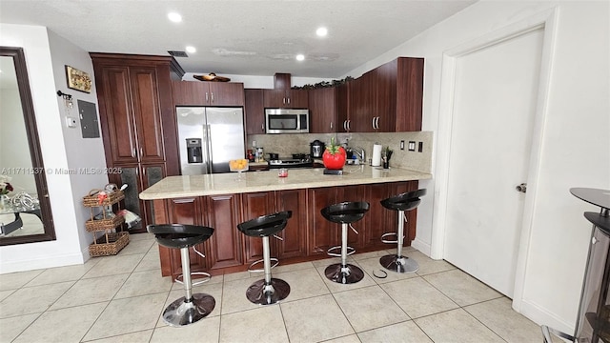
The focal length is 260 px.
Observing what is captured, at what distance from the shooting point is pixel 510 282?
219cm

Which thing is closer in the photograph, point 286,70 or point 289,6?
point 289,6

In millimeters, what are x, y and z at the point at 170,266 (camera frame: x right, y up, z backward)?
(-1325, -932, -2520)

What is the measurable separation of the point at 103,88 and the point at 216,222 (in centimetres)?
279

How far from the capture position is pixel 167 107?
3848 millimetres

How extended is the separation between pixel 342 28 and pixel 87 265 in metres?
3.89

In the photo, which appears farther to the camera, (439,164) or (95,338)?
(439,164)

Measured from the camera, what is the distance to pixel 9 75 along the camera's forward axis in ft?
8.61

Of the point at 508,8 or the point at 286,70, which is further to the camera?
the point at 286,70

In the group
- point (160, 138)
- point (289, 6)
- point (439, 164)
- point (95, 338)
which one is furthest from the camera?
point (160, 138)

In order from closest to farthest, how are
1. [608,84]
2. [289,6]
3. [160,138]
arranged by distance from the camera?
1. [608,84]
2. [289,6]
3. [160,138]

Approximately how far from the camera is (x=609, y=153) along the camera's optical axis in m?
1.48

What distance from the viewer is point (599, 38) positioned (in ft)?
4.95

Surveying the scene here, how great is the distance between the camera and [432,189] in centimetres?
288

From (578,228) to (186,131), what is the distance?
434 centimetres

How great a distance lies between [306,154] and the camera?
205 inches

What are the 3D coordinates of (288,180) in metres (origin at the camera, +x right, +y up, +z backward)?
(-0.17, -0.09, -2.60)

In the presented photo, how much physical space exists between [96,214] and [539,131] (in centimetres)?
470

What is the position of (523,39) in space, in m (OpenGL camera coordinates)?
(1.69, 1.02, -1.98)

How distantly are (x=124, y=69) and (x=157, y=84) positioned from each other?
1.48ft

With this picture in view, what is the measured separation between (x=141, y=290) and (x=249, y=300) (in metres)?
1.07

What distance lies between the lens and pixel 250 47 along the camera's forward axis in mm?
3297

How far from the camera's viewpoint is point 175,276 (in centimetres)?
250
